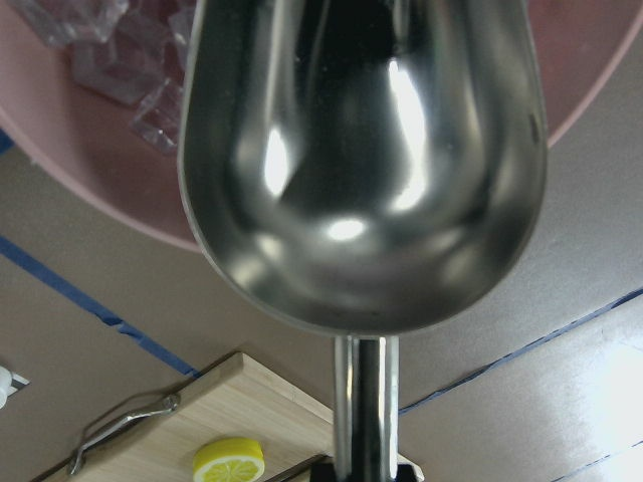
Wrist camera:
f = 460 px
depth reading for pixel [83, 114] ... 15.2 cm
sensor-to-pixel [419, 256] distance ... 11.5 cm
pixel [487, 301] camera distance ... 37.9 cm
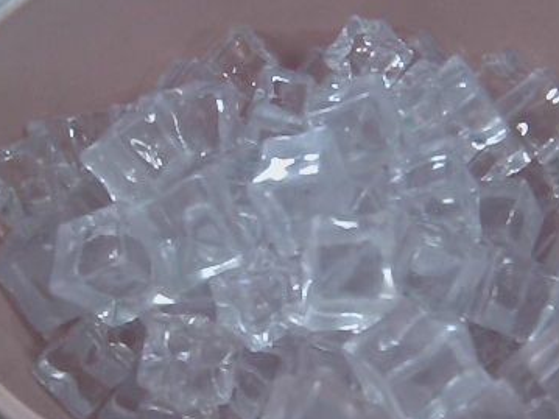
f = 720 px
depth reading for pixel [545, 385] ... 15.0 cm
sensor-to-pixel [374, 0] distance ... 24.9 cm
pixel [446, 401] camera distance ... 14.6 cm
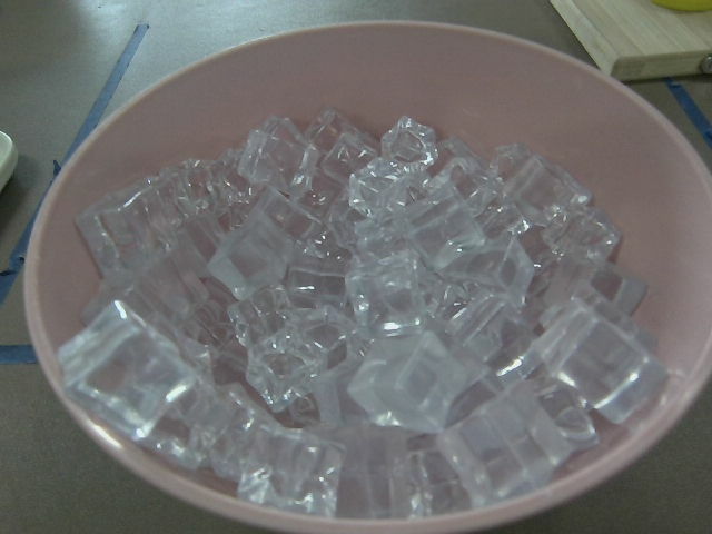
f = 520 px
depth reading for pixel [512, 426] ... 12.5 cm
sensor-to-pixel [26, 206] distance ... 30.4 cm
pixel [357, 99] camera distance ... 22.5 cm
